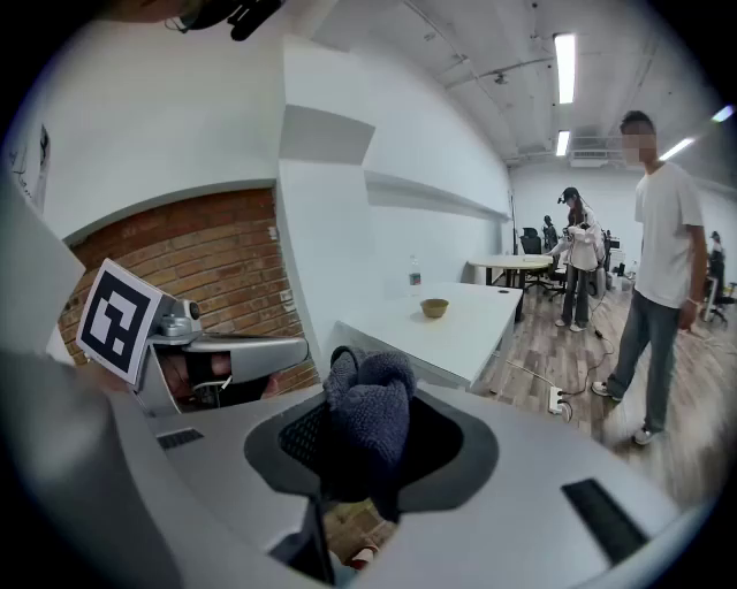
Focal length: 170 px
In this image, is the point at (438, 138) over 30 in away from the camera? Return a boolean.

True

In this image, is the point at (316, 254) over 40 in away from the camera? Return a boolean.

False

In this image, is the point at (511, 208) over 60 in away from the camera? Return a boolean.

True

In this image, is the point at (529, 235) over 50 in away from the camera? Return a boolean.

True

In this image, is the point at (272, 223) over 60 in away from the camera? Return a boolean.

False

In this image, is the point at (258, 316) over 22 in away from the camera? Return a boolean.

True

